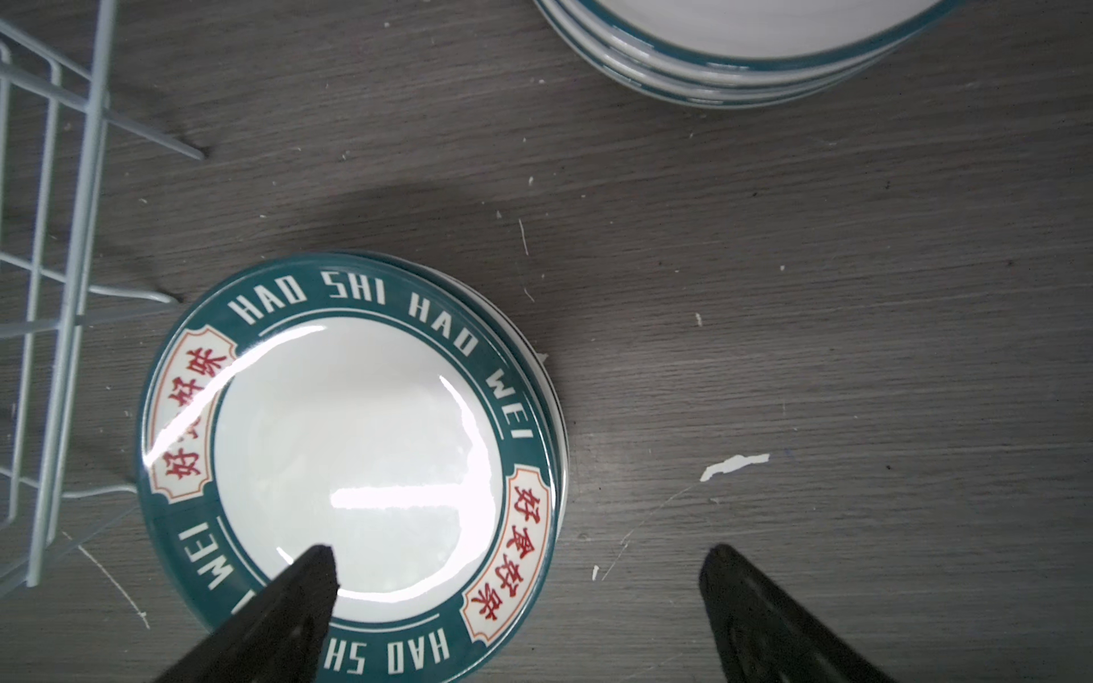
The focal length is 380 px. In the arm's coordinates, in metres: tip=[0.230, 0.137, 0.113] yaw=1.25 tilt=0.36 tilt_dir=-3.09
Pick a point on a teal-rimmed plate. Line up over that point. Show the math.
Teal-rimmed plate: pixel (350, 418)
Spot straight below the gripper: (547, 470)
Error right in the picture ≈ -0.084 m
Error up in the picture ≈ 0.013 m
Picture right, in the arm's axes = (cos(yaw), sin(yaw)) = (cos(1.25), sin(1.25)) = (0.315, 0.949)
Picture up, in the arm's axes = (-sin(yaw), cos(yaw)) = (-0.949, 0.315)
Move = error right · picture right + error up · picture up = -0.084 · (0.315, 0.949) + 0.013 · (-0.949, 0.315) = (-0.039, -0.076) m
New position = tip + move = (0.230, 0.137) + (-0.039, -0.076) = (0.191, 0.061) m
Distance to move = √((-0.039)² + (-0.076)²) = 0.085 m
Lined up already (within 0.02 m)? 0.085 ≥ 0.02, so no
